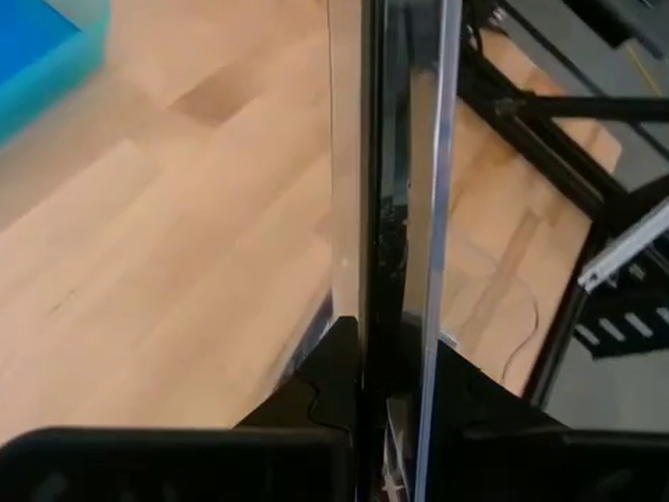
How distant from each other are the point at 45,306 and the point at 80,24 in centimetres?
25.7

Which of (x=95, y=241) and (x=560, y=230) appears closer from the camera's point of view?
(x=95, y=241)

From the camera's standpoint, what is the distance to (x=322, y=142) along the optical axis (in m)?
0.506

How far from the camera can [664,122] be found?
50.9 cm

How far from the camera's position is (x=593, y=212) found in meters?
0.641

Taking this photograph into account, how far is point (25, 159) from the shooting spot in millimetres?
369

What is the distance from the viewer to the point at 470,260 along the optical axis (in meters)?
0.531

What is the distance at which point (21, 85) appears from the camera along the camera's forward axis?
1.112 feet

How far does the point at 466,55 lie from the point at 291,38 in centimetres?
24.8

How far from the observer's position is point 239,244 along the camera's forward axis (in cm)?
42.3

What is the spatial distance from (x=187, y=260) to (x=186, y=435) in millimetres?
383

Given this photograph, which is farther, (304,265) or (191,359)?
(304,265)

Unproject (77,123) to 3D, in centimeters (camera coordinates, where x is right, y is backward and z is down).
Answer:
(-23.5, -39.9, -11.6)

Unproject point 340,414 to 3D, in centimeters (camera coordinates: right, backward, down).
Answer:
(0.1, -6.1, 2.2)

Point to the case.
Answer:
(389, 183)

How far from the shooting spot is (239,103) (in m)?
0.478

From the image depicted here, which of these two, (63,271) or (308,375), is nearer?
(308,375)

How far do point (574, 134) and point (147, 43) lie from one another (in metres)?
0.591
